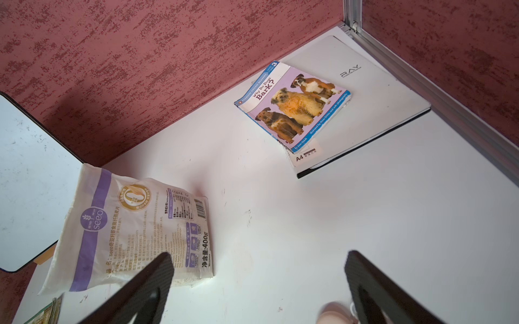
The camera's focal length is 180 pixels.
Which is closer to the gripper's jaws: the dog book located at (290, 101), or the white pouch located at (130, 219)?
white pouch
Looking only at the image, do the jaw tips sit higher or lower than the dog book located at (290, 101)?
lower
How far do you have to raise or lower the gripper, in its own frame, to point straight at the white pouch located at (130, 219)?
down 10.3 cm
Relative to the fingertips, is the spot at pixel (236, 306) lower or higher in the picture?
lower
